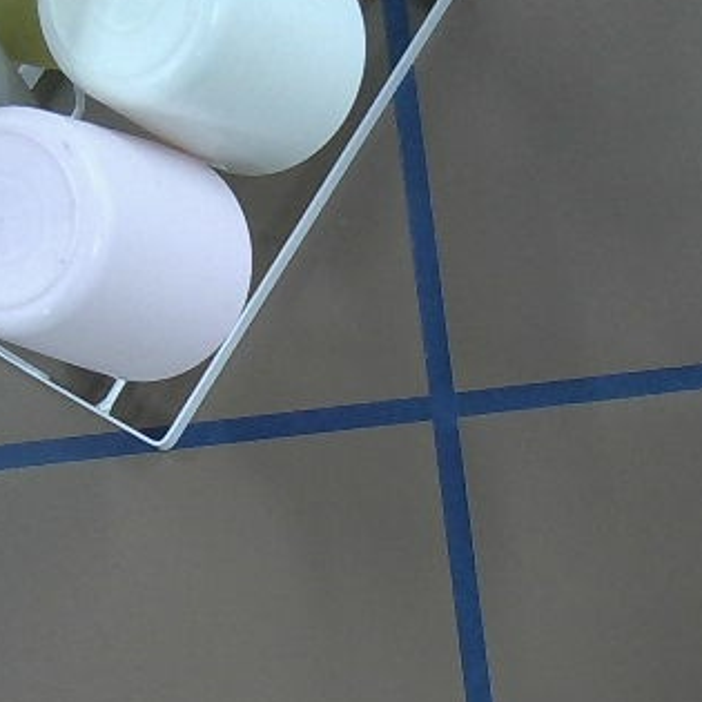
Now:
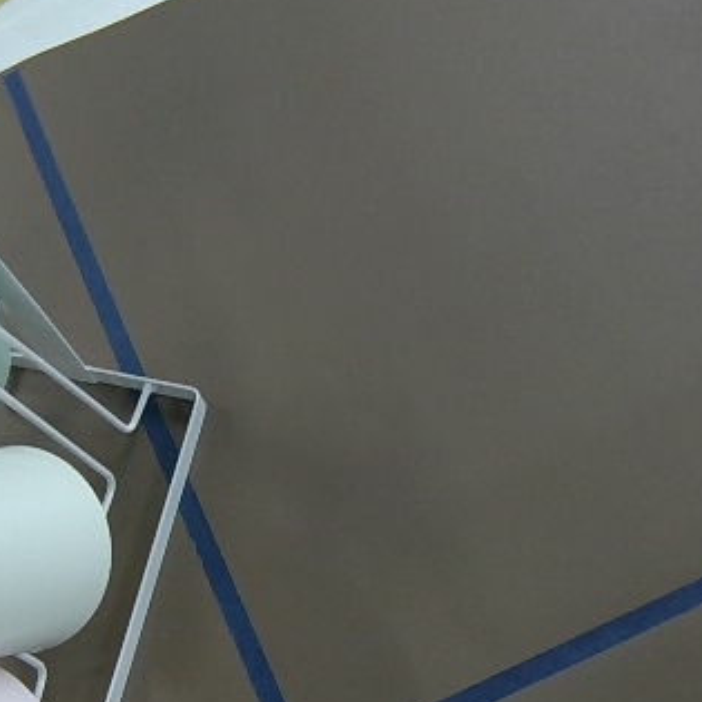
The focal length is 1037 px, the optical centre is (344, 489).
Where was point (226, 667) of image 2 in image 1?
[397, 275]
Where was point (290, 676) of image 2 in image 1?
[460, 304]
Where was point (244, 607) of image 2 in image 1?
[432, 220]
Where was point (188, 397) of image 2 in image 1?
out of view
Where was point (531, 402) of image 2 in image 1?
out of view
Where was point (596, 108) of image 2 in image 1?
out of view
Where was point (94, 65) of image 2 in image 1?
out of view
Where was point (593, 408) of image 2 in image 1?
out of view
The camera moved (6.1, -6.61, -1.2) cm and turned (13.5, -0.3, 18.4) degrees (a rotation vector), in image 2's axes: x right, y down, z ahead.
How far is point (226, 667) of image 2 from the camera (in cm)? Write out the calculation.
In image 1: (397, 275)
Lens distortion: small
Without the rotation = (397, 275) rotated by (-13.5, 0.3, -18.4) degrees = (371, 512)
Disparity in y = 512 - 667 = -155 px
Pixels from centre = 512 - 489 = 23 px
Depth = (focal length · move down - pixels from centre · move ahead) / disparity = (1037 · (-6.61) - 23 · (-1.2)) / (-155) = (-6854.57 - (-27.6)) / (-155) = -6826.97 / (-155) = 44.0 cm
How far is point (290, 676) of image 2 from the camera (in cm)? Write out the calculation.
In image 1: (460, 304)
Lens distortion: small
Without the rotation = (460, 304) rotated by (-13.5, 0.3, -18.4) degrees = (439, 519)
Disparity in y = 519 - 676 = -157 px
Pixels from centre = 519 - 489 = 30 px
Depth = (focal length · move down - pixels from centre · move ahead) / disparity = (1037 · (-6.61) - 30 · (-1.2)) / (-157) = (-6854.57 - (-36)) / (-157) = -6818.57 / (-157) = 43.4 cm
